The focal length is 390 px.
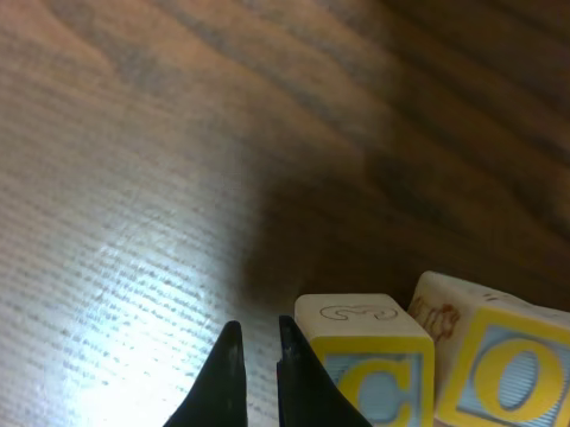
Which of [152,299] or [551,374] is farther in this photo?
[152,299]

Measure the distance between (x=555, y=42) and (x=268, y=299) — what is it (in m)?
0.111

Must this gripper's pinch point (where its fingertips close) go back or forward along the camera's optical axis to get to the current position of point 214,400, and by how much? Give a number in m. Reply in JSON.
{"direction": "back", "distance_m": 0.035}

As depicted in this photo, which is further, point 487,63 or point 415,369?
point 487,63

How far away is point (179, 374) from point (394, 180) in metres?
0.090

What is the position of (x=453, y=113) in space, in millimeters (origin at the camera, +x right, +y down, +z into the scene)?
(49, -29, 117)

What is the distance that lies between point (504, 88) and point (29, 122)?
14.1cm

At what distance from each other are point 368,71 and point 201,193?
6.1 centimetres

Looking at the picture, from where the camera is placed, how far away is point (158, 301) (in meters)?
0.118

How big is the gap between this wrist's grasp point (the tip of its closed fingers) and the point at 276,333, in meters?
0.027

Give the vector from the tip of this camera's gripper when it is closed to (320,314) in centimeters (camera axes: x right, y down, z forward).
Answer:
(1.8, -0.9, 0.5)

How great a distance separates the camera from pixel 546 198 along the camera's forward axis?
0.121m

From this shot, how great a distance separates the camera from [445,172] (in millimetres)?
118

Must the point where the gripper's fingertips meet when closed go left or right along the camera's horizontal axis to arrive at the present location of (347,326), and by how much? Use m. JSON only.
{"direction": "right", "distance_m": 0.023}

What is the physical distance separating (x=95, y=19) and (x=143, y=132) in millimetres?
36

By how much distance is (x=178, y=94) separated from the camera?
0.112m

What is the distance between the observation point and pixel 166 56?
110 millimetres

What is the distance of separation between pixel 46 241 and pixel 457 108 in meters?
0.130

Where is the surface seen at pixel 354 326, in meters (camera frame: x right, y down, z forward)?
(0.016, 0.026, 0.092)

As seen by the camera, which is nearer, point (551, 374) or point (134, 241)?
point (551, 374)

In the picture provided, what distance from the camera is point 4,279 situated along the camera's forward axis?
0.114 meters

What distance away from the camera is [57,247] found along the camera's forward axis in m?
0.114

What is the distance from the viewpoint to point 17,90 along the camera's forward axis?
0.357 feet

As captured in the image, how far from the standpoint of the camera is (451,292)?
0.335 feet

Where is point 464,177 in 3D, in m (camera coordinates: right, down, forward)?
(0.053, -0.011, 0.119)
